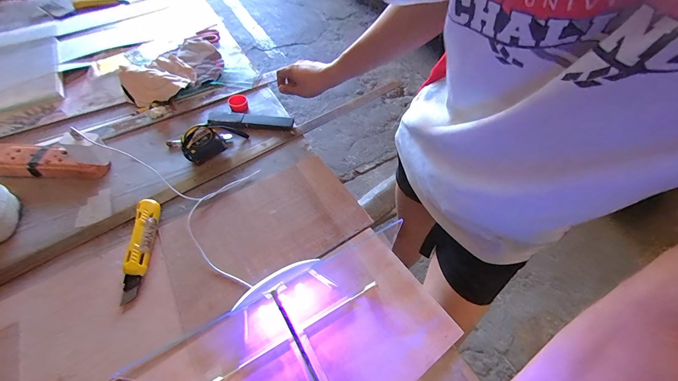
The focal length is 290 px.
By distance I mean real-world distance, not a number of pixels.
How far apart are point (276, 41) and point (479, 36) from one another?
2.492 m

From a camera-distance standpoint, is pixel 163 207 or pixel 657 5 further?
pixel 163 207

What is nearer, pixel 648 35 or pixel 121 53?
pixel 648 35

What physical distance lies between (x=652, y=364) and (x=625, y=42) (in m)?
0.189

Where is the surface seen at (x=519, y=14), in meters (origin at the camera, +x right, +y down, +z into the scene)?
(0.121, -0.118, 0.192)

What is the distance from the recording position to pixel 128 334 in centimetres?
37.5

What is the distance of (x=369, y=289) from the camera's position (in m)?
0.414

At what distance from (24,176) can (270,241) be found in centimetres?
46.4

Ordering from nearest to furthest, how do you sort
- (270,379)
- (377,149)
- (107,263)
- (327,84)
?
(270,379) < (107,263) < (327,84) < (377,149)

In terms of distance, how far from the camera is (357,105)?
1880 millimetres

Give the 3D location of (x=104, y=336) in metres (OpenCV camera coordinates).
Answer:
(-0.304, 0.189, 0.372)

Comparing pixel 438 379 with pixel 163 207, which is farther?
pixel 163 207

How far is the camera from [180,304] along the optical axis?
1.314 ft

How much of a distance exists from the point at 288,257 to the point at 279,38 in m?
2.456

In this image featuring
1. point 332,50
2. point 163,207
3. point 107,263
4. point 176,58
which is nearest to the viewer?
point 107,263

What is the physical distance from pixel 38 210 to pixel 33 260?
0.103m

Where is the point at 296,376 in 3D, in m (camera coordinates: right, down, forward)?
(-0.052, 0.228, 0.352)

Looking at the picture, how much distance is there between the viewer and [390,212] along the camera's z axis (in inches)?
53.96

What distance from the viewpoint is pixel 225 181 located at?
52.7 cm

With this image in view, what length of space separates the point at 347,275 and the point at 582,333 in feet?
0.891

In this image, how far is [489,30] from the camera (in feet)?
0.719

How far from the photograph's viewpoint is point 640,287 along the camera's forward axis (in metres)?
0.185

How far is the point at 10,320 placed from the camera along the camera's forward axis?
15.02 inches
